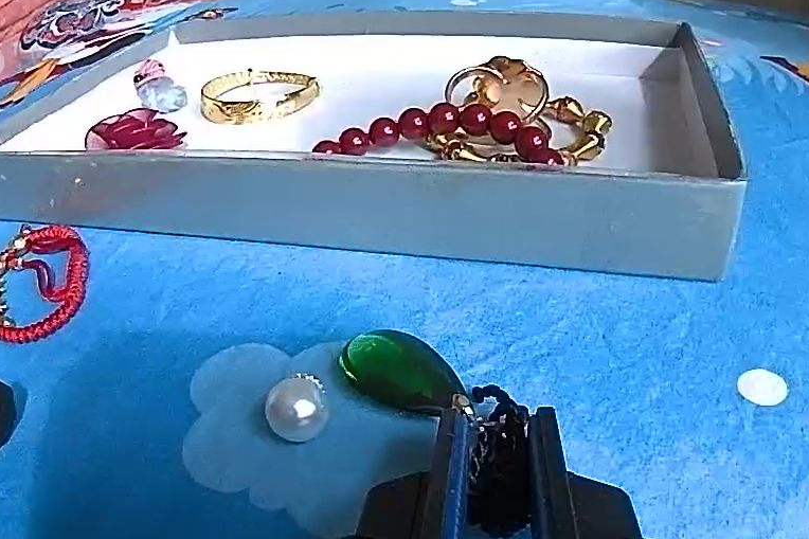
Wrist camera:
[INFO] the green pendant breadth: 0.018m
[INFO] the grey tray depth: 0.181m
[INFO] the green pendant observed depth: 0.144m
